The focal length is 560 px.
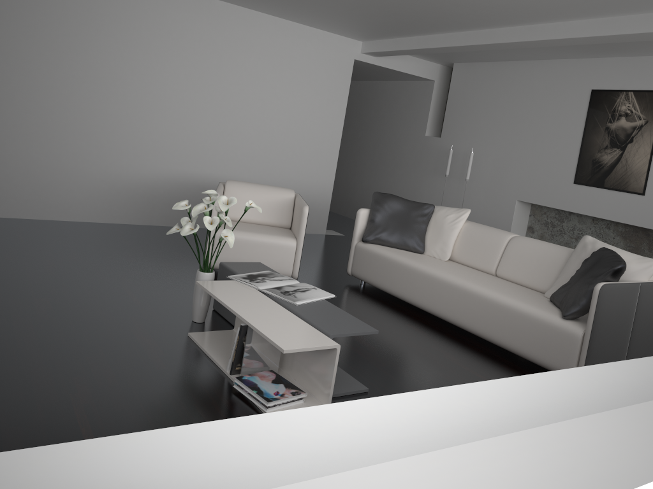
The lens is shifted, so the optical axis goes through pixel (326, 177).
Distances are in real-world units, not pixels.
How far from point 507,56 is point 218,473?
6600 mm

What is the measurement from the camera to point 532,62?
21.4ft

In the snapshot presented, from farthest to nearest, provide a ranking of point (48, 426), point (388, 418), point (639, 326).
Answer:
point (639, 326) > point (48, 426) > point (388, 418)

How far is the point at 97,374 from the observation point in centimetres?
252

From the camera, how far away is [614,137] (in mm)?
5605

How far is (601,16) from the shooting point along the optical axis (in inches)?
173

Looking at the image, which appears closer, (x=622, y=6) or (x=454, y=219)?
(x=622, y=6)

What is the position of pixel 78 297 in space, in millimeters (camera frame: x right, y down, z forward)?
(-1525, 743, 3456)

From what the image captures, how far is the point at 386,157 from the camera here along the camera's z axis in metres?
8.56

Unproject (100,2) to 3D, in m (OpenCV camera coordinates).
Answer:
(-2.18, -1.69, 5.42)

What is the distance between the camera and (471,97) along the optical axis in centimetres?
725

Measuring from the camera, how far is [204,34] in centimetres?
601

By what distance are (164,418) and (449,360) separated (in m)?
1.82

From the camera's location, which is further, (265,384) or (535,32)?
(535,32)

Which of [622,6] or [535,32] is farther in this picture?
[535,32]

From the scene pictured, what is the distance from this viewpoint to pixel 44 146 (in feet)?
17.5

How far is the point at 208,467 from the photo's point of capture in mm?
547

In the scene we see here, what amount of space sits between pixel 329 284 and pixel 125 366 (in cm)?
233

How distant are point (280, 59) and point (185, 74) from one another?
1.15m

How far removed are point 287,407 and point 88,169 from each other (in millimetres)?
3965

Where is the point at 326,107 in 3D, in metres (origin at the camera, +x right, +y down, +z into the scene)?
(0.00, -0.87, 6.96)

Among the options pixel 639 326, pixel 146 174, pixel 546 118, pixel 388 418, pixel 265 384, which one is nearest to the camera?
pixel 388 418

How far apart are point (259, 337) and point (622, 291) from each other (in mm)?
2132
